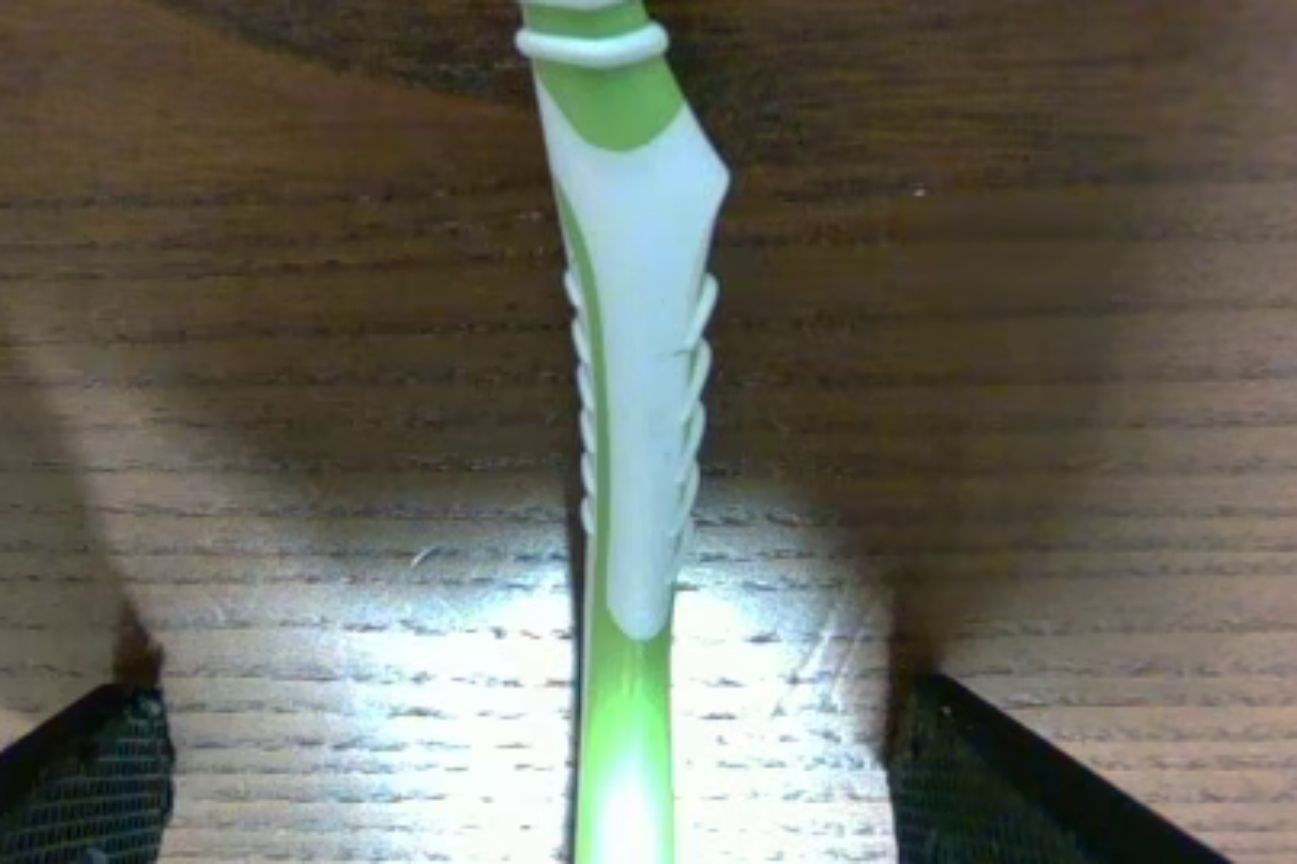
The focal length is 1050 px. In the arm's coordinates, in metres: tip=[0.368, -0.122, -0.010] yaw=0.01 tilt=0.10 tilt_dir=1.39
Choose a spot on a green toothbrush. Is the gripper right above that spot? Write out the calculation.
Green toothbrush: at (640, 175)
Going straight down, the gripper lands at: (493, 727)
Gap right in the image ≈ 0.009 m
Gap up in the image ≈ 0.053 m
Image right, in the arm's axes = (cos(yaw), sin(yaw)) = (cos(0.01), sin(0.01)) = (1.000, 0.010)
Image up, in the arm's axes = (-sin(yaw), cos(yaw)) = (-0.010, 1.000)
Move = gap right × image right + gap up × image up = 0.009 × (1.000, 0.010) + 0.053 × (-0.010, 1.000) = (0.008, 0.053) m
Goal = tip + move = (0.368, -0.122) + (0.008, 0.053) = (0.376, -0.069) m
Length of the move = √(0.008² + 0.053²) = 0.054 m
Lined up (within 0.02 m)? 0.054 ≥ 0.02, so no
